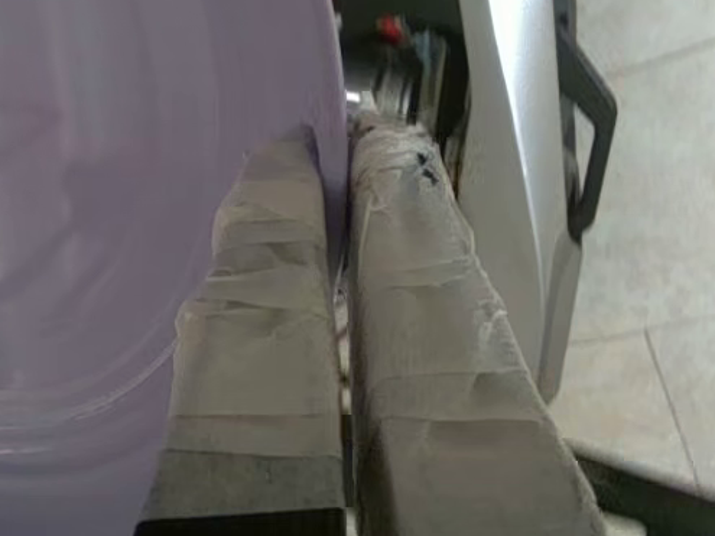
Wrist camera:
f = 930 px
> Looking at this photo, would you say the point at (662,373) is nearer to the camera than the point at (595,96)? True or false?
false
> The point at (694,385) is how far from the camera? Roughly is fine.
127 cm
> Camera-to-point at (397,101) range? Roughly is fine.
98 cm
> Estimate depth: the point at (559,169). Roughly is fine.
94 cm
